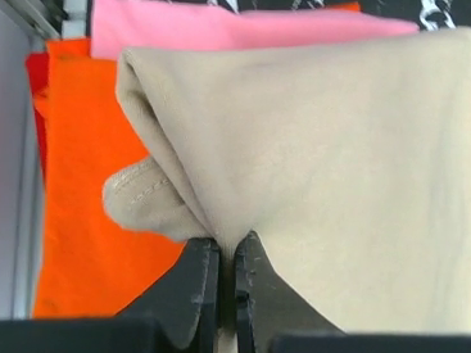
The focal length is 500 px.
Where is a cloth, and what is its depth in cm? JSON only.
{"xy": [125, 21], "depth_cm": 33.0}
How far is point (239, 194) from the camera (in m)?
0.13
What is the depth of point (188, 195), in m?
0.12
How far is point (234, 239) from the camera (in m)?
0.13
